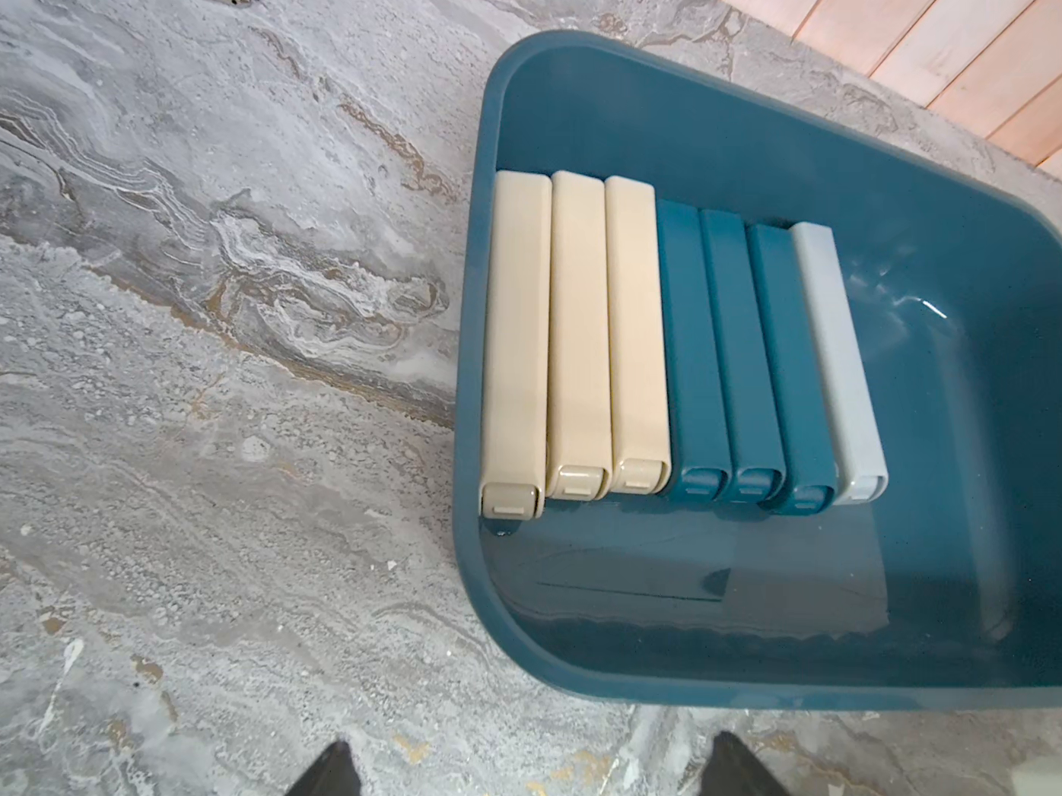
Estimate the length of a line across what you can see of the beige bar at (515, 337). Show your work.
True size ≈ 13.8 cm
Edges: (511, 518), (520, 172)
Size in the image = √((520 - 511)² + (518 - 172)²) = 346 px
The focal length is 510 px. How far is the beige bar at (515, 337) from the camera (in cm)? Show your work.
Depth = focal length × true size / size in the image = 510 × 13.8 / 346 = 20.3 cm
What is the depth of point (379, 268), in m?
0.24
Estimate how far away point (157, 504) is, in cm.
19.0
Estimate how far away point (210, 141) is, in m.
0.23
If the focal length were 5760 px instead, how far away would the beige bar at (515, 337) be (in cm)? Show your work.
Depth = focal length × true size / size in the image = 5760 × 13.8 / 346 = 229.7 cm
